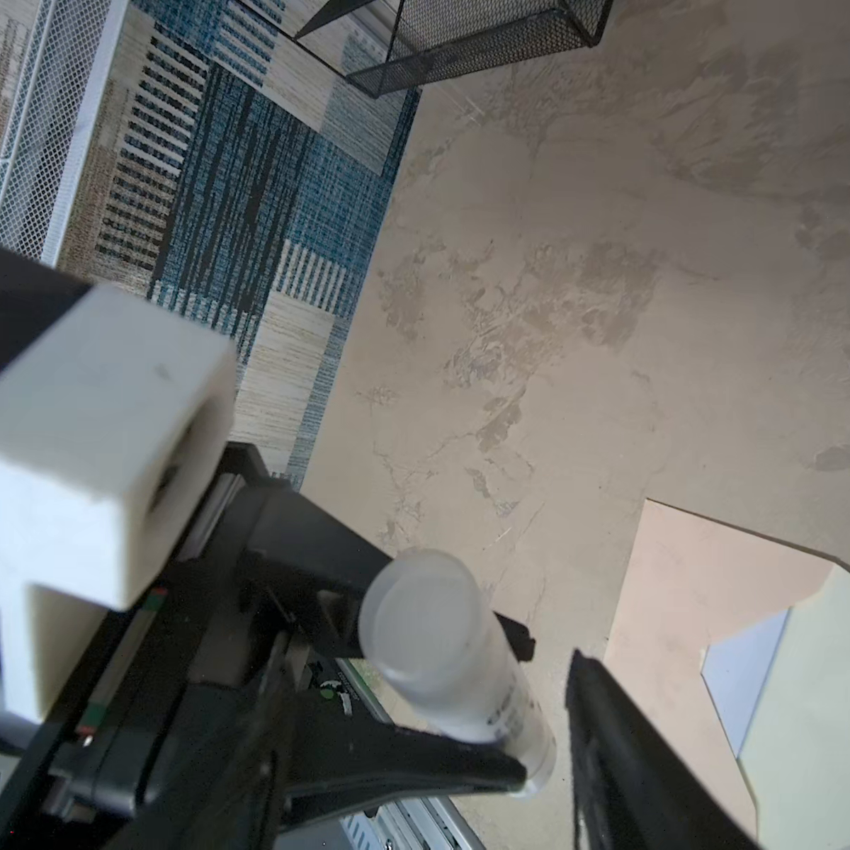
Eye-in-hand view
Question: How far away along the pointing direction is the envelope @ column 709, row 581 from the gripper fingertips in mm? Reply in plain English.
Answer: About 172mm along the axis.

Question: hmm, the envelope @ column 709, row 581... left of my hand or right? Reply in plain English.
Answer: Pretty sure it's right.

